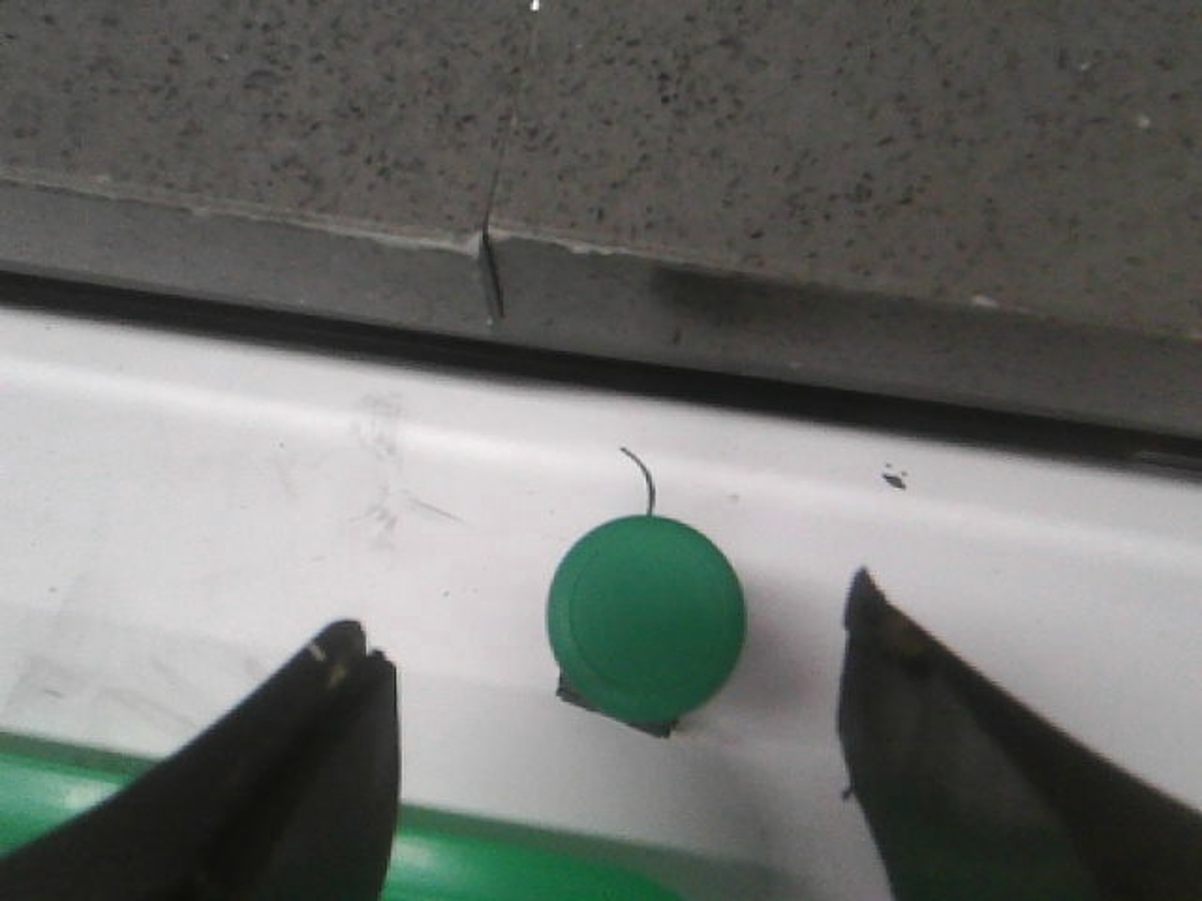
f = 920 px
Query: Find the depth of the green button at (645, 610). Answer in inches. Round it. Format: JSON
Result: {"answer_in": 7}
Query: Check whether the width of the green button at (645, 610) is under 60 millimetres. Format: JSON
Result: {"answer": true}
